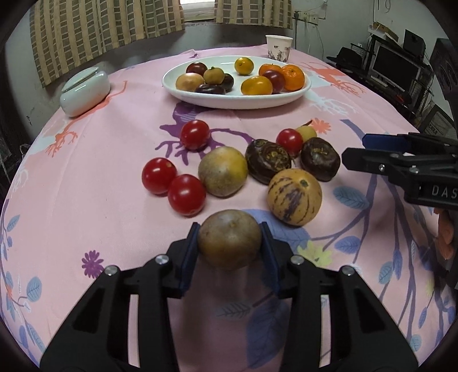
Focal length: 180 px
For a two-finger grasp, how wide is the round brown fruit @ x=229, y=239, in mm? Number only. 38
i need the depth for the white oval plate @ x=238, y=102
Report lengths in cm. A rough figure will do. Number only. 19
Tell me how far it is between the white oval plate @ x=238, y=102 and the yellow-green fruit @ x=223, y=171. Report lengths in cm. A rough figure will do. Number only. 10
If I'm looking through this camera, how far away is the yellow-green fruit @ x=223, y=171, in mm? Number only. 129
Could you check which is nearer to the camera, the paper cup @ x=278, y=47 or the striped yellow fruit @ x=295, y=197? striped yellow fruit
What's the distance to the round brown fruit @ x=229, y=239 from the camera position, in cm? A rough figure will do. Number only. 9
